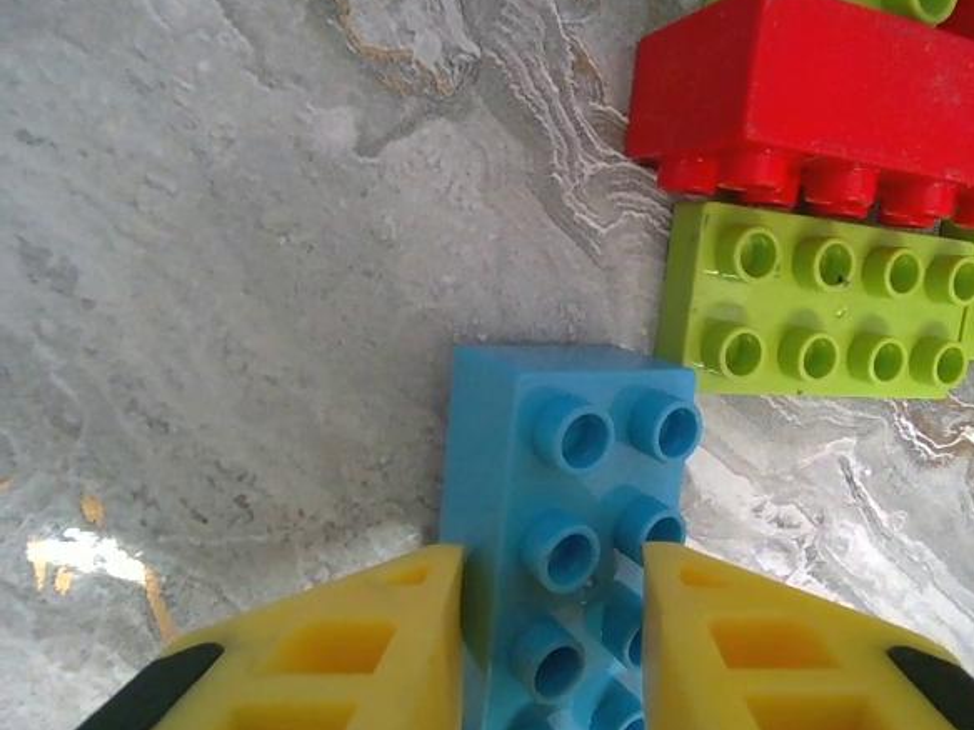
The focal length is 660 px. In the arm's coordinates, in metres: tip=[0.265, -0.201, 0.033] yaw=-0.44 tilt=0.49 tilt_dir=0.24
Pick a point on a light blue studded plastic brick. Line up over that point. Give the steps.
Light blue studded plastic brick: at (559, 504)
Spot straight below the gripper: (551, 582)
Error right in the image ≈ 0.000 m
Error up in the image ≈ 0.013 m
Image right, in the arm's axes = (cos(yaw), sin(yaw)) = (cos(-0.44), sin(-0.44)) = (0.905, -0.426)
Image up, in the arm's axes = (-sin(yaw), cos(yaw)) = (0.426, 0.905)
Move = error right × image right + error up × image up = 0.000 × (0.905, -0.426) + 0.013 × (0.426, 0.905) = (0.006, 0.012) m
New position = tip + move = (0.265, -0.201) + (0.006, 0.012) = (0.271, -0.189) m
Length of the move = √(0.006² + 0.012²) = 0.013 m
Lined up to begin with (within 0.02 m)? 0.013 < 0.02, so yes
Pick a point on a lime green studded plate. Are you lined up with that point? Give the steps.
Lime green studded plate: at (818, 304)
Spot straight below the gripper: (551, 582)
Error right in the image ≈ 0.055 m
Error up in the image ≈ 0.037 m
Image right, in the arm's axes = (cos(yaw), sin(yaw)) = (cos(-0.44), sin(-0.44)) = (0.905, -0.426)
Image up, in the arm's axes = (-sin(yaw), cos(yaw)) = (0.426, 0.905)
Move = error right × image right + error up × image up = 0.055 × (0.905, -0.426) + 0.037 × (0.426, 0.905) = (0.066, 0.010) m
New position = tip + move = (0.265, -0.201) + (0.066, 0.010) = (0.331, -0.191) m
Length of the move = √(0.066² + 0.010²) = 0.067 m
Lined up (within 0.02 m)? 0.067 ≥ 0.02, so no
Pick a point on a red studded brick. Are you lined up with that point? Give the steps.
Red studded brick: at (834, 94)
Spot straight below the gripper: (551, 582)
Error right in the image ≈ 0.034 m
Error up in the image ≈ 0.066 m
Image right, in the arm's axes = (cos(yaw), sin(yaw)) = (cos(-0.44), sin(-0.44)) = (0.905, -0.426)
Image up, in the arm's axes = (-sin(yaw), cos(yaw)) = (0.426, 0.905)
Move = error right × image right + error up × image up = 0.034 × (0.905, -0.426) + 0.066 × (0.426, 0.905) = (0.059, 0.045) m
New position = tip + move = (0.265, -0.201) + (0.059, 0.045) = (0.324, -0.156) m
Length of the move = √(0.059² + 0.045²) = 0.074 m
Lined up (within 0.02 m)? 0.074 ≥ 0.02, so no
